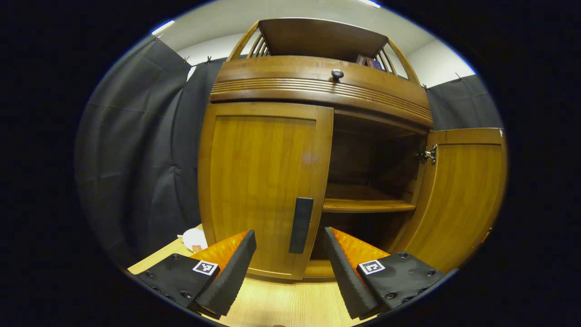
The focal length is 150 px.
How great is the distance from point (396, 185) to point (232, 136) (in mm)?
504

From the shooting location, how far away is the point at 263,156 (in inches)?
10.74

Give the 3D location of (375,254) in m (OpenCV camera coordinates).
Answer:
(0.067, 0.079, 0.078)

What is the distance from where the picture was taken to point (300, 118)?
261 mm

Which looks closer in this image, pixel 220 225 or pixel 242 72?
pixel 242 72

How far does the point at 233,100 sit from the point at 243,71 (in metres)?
0.091

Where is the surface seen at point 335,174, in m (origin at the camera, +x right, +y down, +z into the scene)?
(0.197, 0.047, 0.602)

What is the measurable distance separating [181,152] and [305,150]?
37.20 inches

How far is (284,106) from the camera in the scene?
25.9 centimetres

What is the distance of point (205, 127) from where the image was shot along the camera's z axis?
276 millimetres

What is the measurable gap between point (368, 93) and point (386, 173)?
36.2cm

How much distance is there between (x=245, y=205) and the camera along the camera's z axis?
0.285m

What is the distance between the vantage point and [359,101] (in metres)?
0.246

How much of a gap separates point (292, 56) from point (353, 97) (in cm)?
18.3

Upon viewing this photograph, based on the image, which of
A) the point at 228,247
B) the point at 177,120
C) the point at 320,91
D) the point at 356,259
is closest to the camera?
the point at 356,259

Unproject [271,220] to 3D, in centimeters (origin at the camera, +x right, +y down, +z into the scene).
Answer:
(-3.9, 13.3, 28.4)

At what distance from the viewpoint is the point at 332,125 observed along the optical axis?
0.848 ft

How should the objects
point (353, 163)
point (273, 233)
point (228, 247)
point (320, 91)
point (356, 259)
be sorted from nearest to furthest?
point (356, 259) → point (228, 247) → point (320, 91) → point (273, 233) → point (353, 163)

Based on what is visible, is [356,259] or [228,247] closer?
[356,259]

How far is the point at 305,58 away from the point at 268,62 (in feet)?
0.287

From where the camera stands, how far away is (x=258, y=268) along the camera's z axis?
30.6cm

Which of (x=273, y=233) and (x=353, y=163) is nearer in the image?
(x=273, y=233)

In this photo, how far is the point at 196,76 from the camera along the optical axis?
0.799 meters
